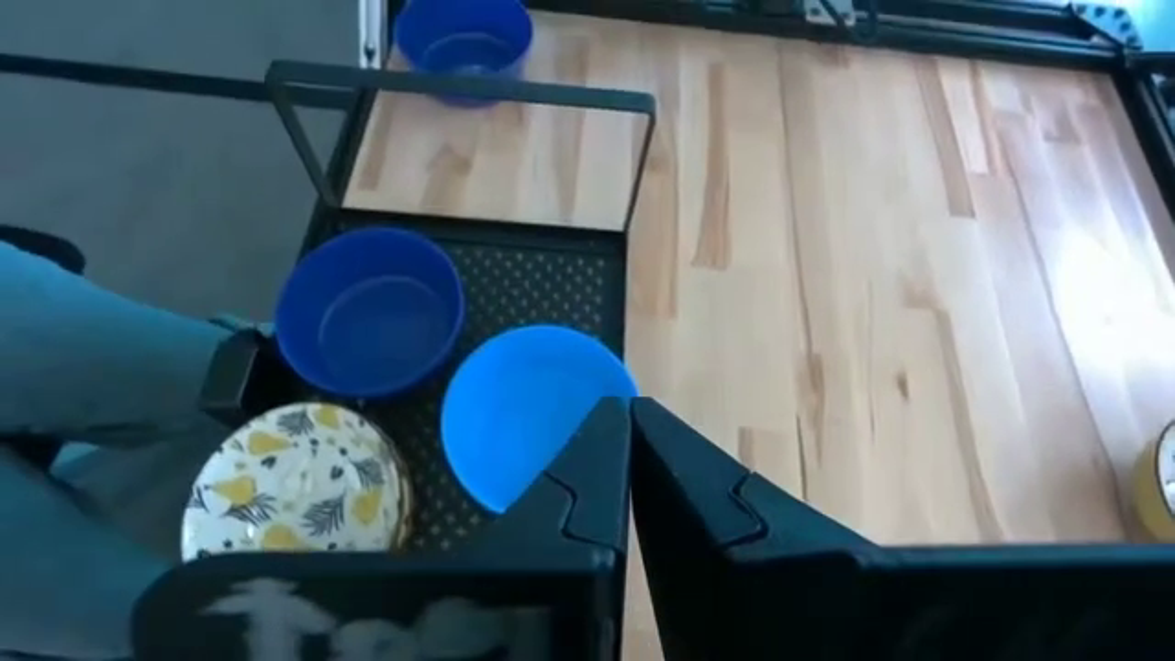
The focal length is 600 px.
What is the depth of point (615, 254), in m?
0.476
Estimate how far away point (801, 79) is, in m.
0.580
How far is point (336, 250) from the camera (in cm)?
41.0
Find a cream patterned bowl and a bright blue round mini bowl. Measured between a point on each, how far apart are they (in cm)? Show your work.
Cream patterned bowl: pixel (300, 489), depth: about 36.0 cm
Bright blue round mini bowl: pixel (527, 386), depth: about 40.7 cm
Offset across the image: about 14.6 cm
Depth offset = 40.7 - 36.0 = 4.7 cm
Total distance = sqrt(offset across the image^2 + depth offset^2) = sqrt(14.6^2 + 4.7^2) = 15.3 cm
